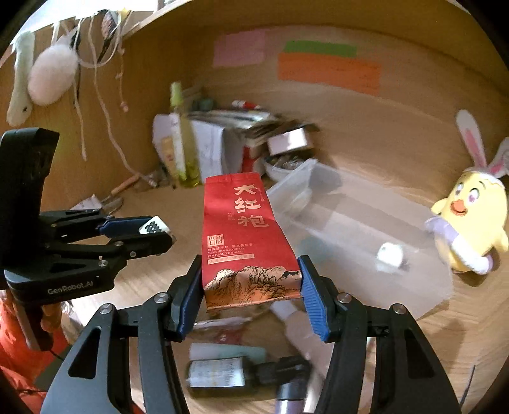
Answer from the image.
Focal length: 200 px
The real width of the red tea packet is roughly 5.2 centimetres.
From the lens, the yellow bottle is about 36.5 centimetres away.
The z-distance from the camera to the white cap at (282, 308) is 17.9 centimetres.
